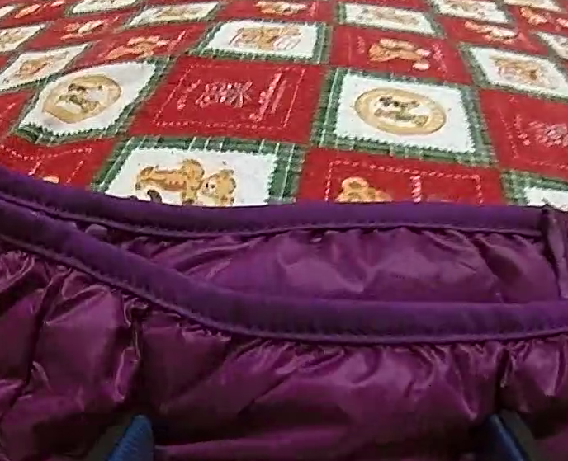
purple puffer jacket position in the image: column 359, row 340
